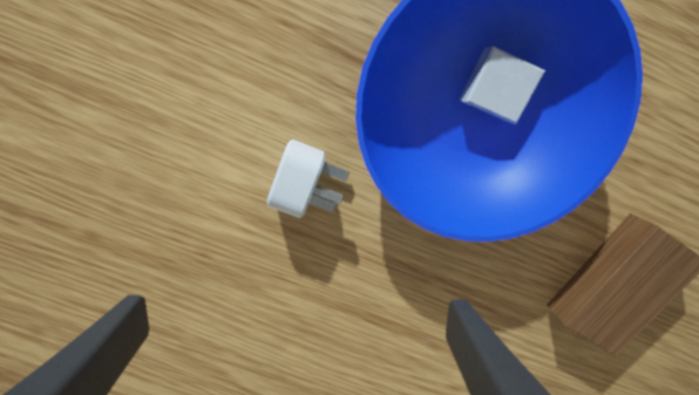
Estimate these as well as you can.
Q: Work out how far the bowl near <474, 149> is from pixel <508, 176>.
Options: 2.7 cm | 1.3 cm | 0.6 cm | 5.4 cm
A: 2.7 cm
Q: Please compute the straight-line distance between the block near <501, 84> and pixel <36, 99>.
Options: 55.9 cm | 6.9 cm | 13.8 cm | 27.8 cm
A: 27.8 cm
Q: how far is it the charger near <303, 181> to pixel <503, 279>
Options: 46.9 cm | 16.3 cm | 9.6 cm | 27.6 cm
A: 16.3 cm
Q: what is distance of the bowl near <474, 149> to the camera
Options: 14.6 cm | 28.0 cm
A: 28.0 cm
